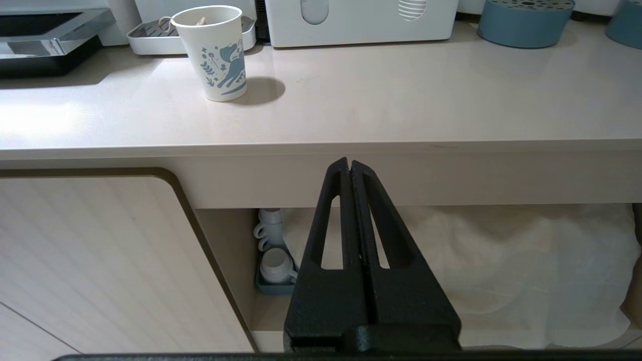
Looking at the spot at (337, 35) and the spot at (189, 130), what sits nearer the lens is the spot at (189, 130).
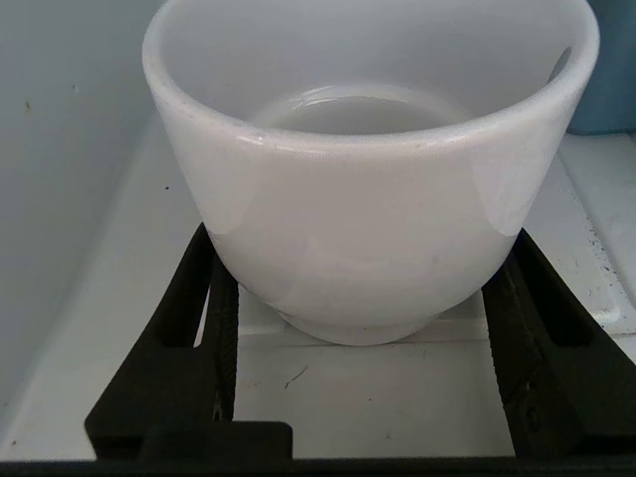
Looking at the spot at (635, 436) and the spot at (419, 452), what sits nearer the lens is the spot at (635, 436).
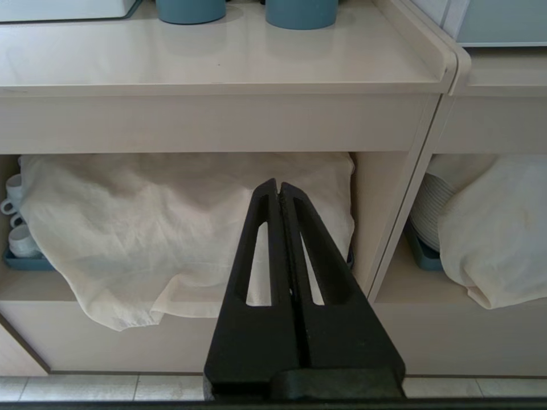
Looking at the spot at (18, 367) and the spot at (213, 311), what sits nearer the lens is the spot at (213, 311).
